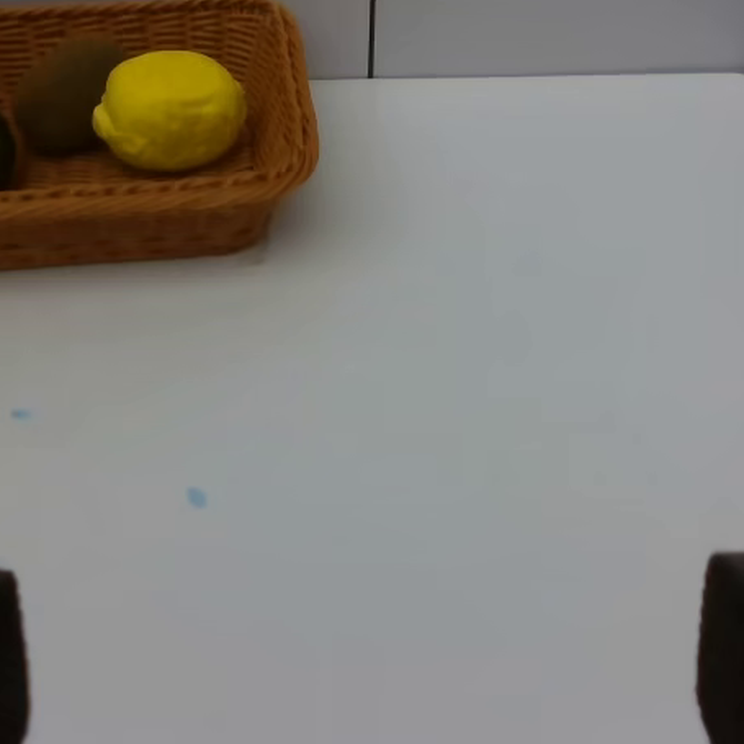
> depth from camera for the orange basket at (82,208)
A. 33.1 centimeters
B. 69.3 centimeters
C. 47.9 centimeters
C
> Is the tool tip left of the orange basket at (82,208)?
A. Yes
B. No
B
